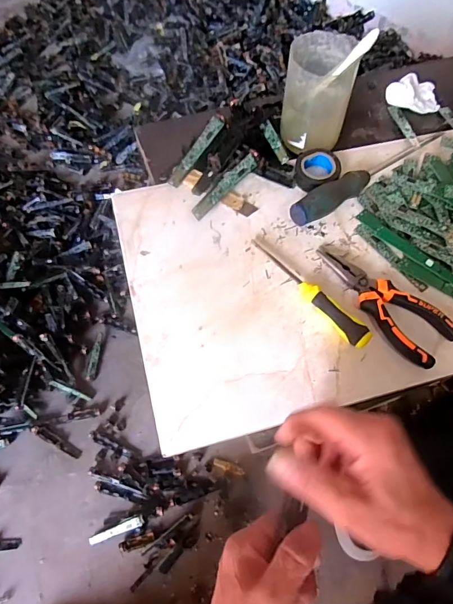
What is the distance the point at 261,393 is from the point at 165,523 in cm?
46.4

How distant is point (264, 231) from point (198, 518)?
0.526 metres

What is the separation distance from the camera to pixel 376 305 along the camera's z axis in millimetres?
384

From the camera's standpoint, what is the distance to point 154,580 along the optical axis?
2.085 ft

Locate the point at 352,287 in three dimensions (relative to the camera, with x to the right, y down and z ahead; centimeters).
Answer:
(12.8, -1.4, 40.1)

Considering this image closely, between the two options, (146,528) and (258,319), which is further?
(146,528)

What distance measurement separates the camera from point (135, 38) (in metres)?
1.217

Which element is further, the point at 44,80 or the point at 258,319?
the point at 44,80

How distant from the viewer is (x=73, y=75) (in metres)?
1.138

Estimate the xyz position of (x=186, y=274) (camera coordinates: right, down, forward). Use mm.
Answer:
(-40, -27, 415)

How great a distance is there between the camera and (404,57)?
44.42 inches

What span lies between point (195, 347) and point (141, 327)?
54 mm

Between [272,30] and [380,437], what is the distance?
1.231 metres

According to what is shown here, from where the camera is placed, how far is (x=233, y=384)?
1.192 feet

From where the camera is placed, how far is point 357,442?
0.246 metres

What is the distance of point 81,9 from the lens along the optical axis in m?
1.243

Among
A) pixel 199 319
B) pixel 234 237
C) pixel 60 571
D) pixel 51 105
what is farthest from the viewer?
pixel 51 105

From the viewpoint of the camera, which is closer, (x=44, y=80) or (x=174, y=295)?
(x=174, y=295)

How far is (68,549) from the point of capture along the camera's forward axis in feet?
2.219

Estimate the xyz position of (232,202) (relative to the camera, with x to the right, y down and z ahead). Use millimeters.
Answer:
(8, -108, 452)

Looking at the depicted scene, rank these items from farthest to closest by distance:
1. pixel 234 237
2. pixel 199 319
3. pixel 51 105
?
pixel 51 105, pixel 234 237, pixel 199 319

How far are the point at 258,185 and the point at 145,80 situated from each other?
0.885m

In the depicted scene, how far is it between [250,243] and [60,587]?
2.158ft
